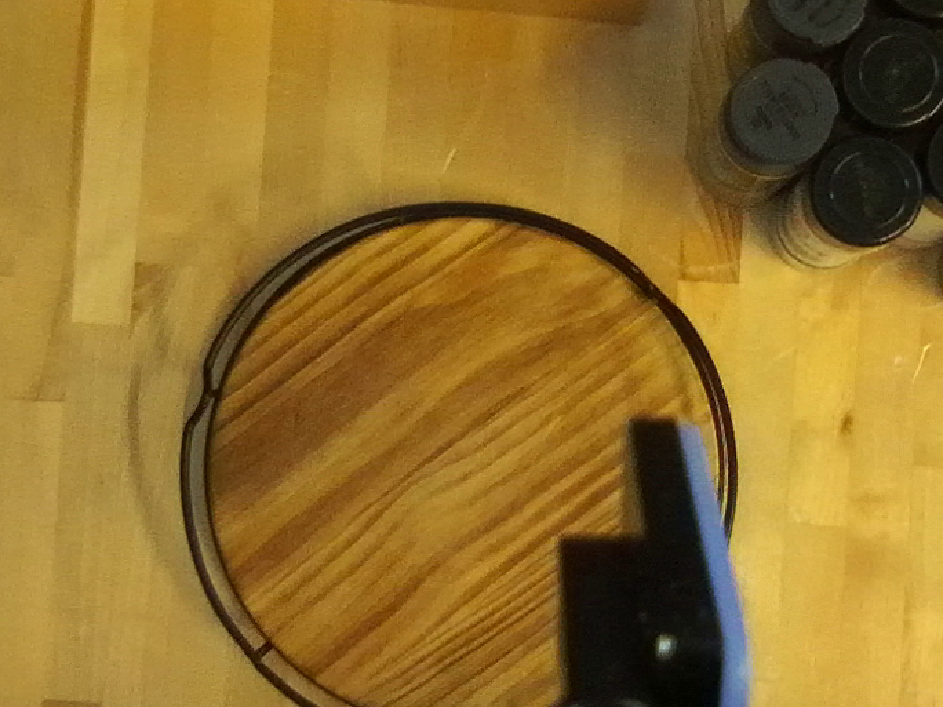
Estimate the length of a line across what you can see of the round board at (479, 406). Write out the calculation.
Physical size ≈ 24.3 cm
Edges: (260, 663), (613, 251)
Apparent size = √((613 - 260)² + (663 - 251)²) = 543 px
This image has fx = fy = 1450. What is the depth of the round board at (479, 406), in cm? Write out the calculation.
Depth = focal length × physical size / apparent size = 1450 × 24.3 / 543 = 64.9 cm
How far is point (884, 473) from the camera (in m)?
0.668
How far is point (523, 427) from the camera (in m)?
0.647
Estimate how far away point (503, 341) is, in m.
0.648
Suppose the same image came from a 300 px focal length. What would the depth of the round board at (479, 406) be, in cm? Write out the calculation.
Depth = focal length × physical size / apparent size = 300 × 24.3 / 543 = 13.4 cm
